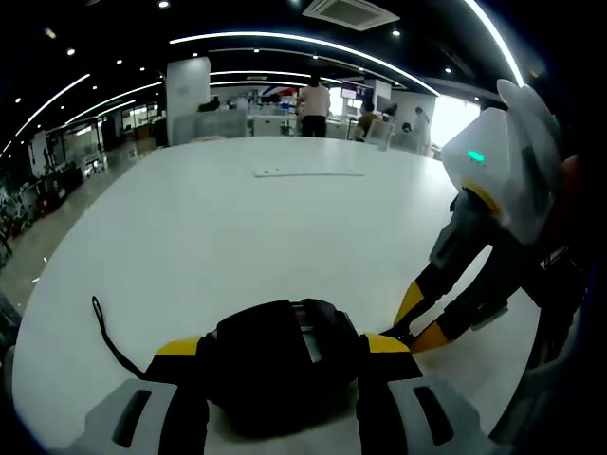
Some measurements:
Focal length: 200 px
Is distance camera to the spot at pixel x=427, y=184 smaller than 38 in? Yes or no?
yes
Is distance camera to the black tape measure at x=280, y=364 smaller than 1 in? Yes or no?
no
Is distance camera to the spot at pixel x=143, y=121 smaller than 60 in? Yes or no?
no
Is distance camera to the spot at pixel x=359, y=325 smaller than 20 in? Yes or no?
yes
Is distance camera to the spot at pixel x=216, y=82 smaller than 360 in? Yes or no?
yes
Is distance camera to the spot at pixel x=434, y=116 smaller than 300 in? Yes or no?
yes
